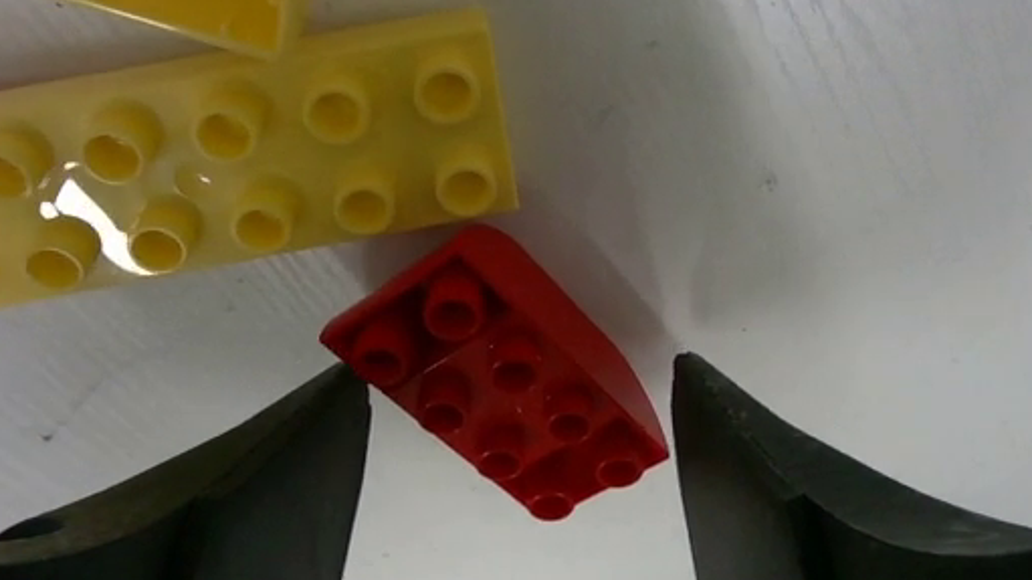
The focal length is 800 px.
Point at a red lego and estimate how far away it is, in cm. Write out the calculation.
Pixel: (473, 338)
Edge pixels: (447, 442), (580, 309)
Span in the image = √((580 − 447)² + (442 − 309)²) = 188 px
True span ≈ 3.4 cm
Distance = focal length × true span / span in the image = 800 × 3.4 / 188 = 14.5 cm
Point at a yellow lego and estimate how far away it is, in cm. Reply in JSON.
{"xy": [79, 184], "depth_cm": 11.8}
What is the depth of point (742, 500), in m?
0.098
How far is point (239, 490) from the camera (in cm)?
9.0
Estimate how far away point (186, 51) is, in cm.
12.2
